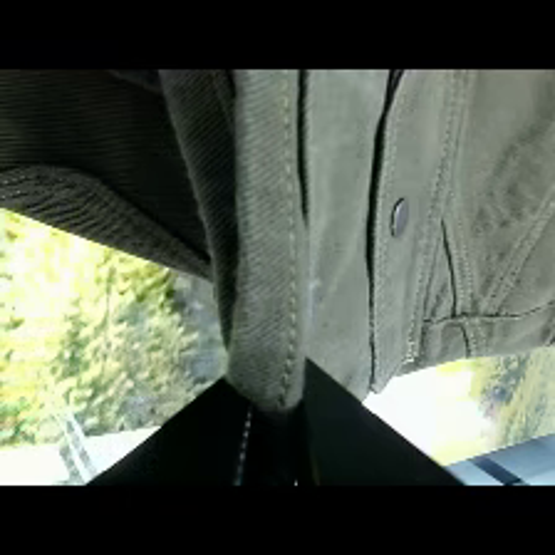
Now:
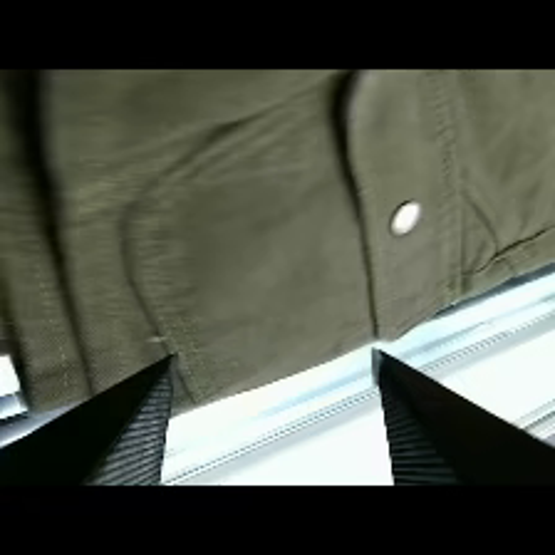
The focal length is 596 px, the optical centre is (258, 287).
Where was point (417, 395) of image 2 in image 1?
on the gripper
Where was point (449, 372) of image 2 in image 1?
out of view
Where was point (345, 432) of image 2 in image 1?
out of view
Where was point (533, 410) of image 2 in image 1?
out of view
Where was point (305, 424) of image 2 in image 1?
out of view
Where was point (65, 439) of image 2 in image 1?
on the gripper
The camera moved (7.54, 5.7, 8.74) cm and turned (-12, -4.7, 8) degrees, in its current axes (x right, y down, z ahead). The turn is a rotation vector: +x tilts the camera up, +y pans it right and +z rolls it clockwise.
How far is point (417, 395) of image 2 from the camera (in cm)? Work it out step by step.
In image 1: it moves with the camera, so can't triangulate
Estimated depth ≈ 9.8 cm
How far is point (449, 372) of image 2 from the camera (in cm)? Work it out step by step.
In image 1: out of view, so can't triangulate
Estimated depth ≈ 39.1 cm
